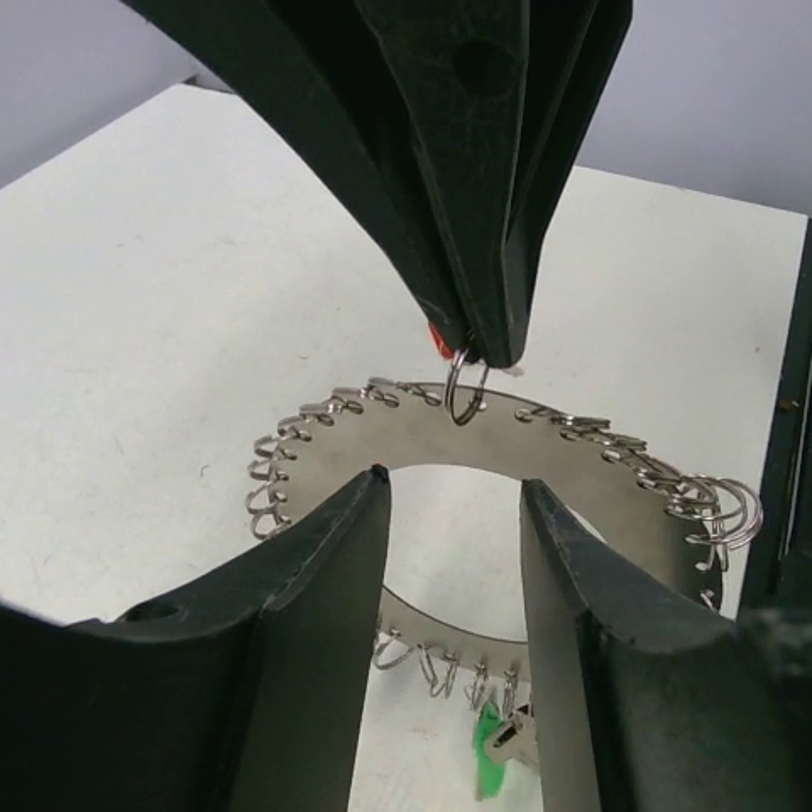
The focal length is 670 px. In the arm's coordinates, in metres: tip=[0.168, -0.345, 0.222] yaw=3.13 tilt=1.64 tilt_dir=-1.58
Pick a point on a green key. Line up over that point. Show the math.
Green key: at (491, 775)
Spot straight below the gripper: (451, 490)
Offset right in the picture ≈ 0.012 m
Offset up in the picture ≈ -0.005 m
Picture right, in the arm's axes = (cos(yaw), sin(yaw)) = (cos(3.13), sin(3.13)) = (-1.000, 0.012)
Picture up, in the arm's axes = (-sin(yaw), cos(yaw)) = (-0.012, -1.000)
Move = offset right × picture right + offset up × picture up = 0.012 × (-1.000, 0.012) + (-0.005) × (-0.012, -1.000) = (-0.012, 0.005) m
New position = tip + move = (0.168, -0.345) + (-0.012, 0.005) = (0.156, -0.340) m
Distance to move = √((-0.012)² + 0.005²) = 0.013 m
Lined up before the move (within 0.02 m)? 0.013 < 0.02, so yes
